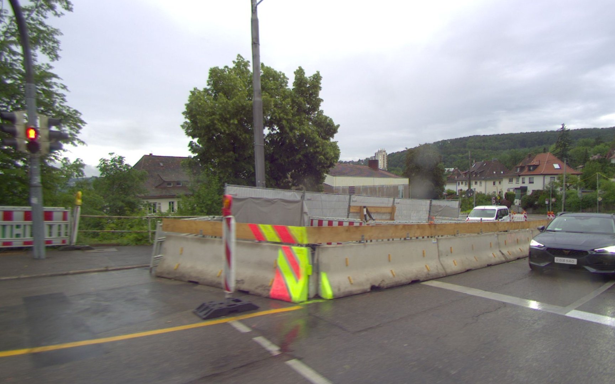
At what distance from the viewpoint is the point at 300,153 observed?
1517 cm

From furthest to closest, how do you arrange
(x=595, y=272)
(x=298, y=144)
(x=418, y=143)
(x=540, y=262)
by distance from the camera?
(x=418, y=143) → (x=298, y=144) → (x=540, y=262) → (x=595, y=272)

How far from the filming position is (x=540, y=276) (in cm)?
840

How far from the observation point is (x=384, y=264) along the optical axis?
22.2 feet

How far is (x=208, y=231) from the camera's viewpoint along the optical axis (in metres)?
6.71

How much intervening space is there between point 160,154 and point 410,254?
53.5 meters

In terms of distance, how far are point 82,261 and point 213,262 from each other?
4.20m

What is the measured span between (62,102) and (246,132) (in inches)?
233

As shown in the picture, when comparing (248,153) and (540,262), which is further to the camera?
(248,153)

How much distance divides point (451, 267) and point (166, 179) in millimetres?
48591

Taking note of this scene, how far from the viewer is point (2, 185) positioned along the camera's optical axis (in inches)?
403

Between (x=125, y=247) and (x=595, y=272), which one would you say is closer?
(x=595, y=272)

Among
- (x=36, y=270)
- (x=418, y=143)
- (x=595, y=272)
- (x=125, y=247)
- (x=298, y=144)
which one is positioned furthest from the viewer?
(x=418, y=143)

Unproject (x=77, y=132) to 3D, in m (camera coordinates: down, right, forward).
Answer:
(-1.76, -7.09, 10.92)

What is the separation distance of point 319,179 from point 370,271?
9.91 meters

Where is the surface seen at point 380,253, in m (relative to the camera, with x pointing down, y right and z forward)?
(1.14, 1.41, 6.69)

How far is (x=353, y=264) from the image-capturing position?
625cm

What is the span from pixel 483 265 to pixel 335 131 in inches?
371

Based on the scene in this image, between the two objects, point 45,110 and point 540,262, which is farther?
point 45,110

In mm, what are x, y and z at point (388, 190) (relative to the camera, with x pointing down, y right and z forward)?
(-156, 10011, 43211)

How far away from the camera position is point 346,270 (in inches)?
239

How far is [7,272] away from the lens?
7.04 m

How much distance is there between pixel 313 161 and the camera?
15.2 meters
